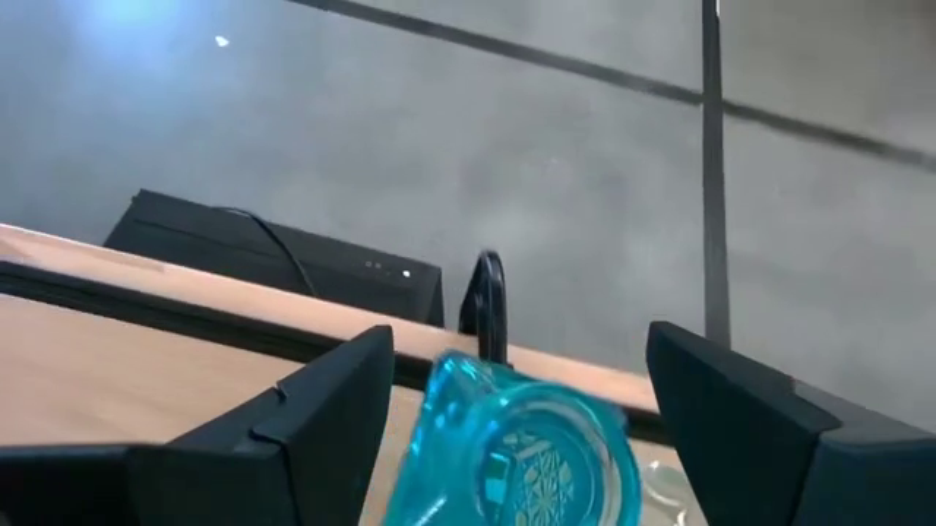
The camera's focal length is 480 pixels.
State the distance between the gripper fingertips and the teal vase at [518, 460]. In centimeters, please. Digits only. 2.8
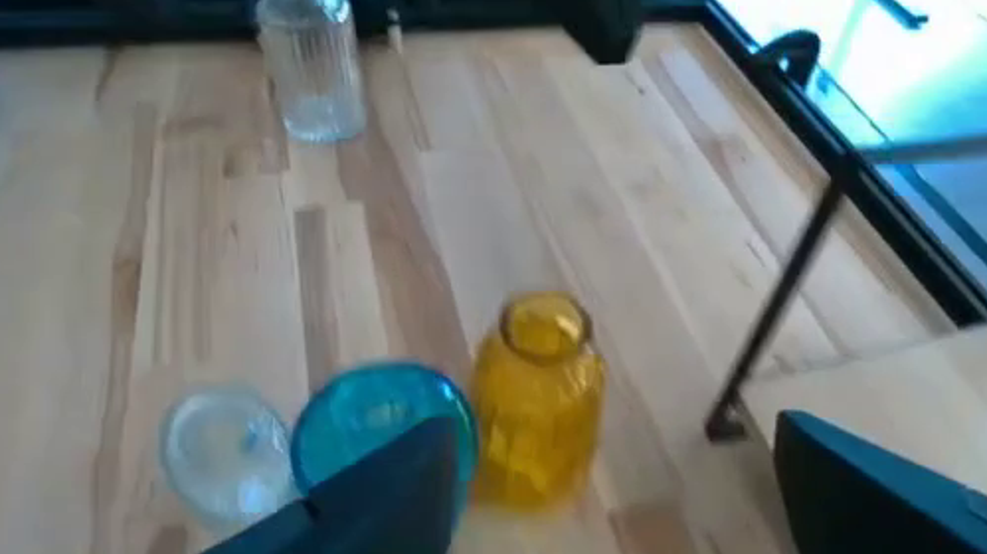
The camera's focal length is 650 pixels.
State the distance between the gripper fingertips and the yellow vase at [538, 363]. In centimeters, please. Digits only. 13.6
